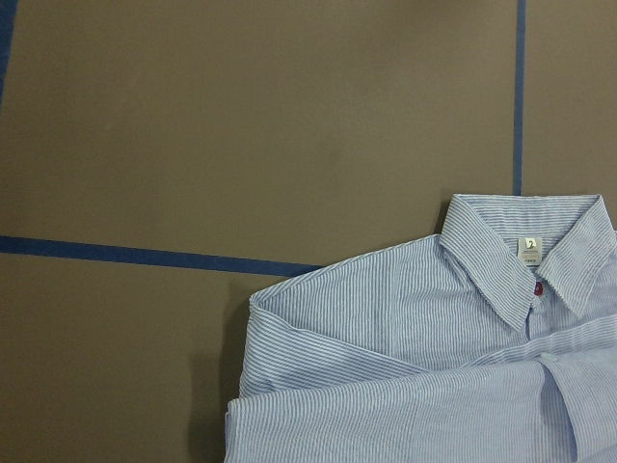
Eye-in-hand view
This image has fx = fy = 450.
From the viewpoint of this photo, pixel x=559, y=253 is 39.6cm away.
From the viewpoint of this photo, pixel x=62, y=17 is 28.1cm away.
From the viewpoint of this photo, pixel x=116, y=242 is 28.2cm away.
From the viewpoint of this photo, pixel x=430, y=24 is 37.4cm away.
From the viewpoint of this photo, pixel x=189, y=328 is 29.4cm away.
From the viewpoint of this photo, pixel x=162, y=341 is 28.8cm away.
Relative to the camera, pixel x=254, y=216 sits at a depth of 31.3cm.
